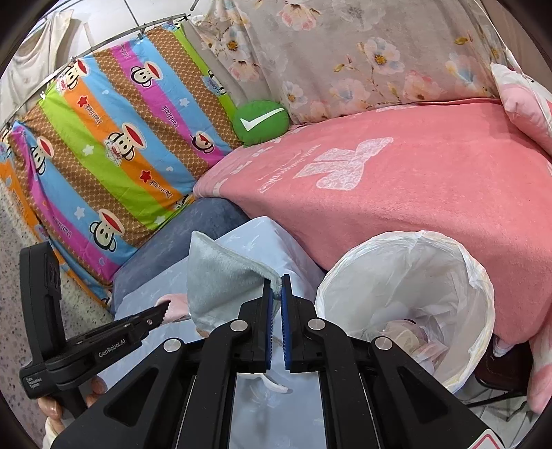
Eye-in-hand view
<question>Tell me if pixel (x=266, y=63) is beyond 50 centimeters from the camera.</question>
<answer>Yes.</answer>
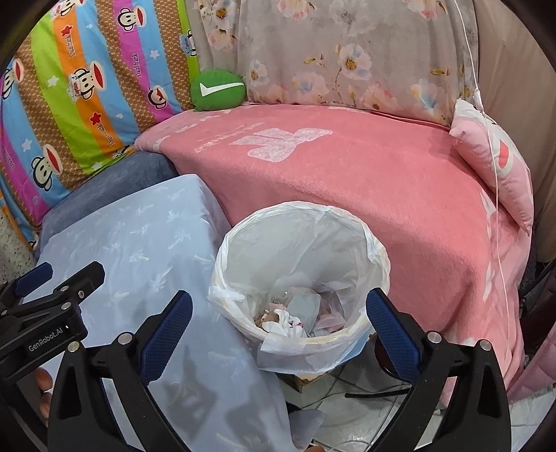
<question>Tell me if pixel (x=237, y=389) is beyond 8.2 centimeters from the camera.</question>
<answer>Yes.</answer>
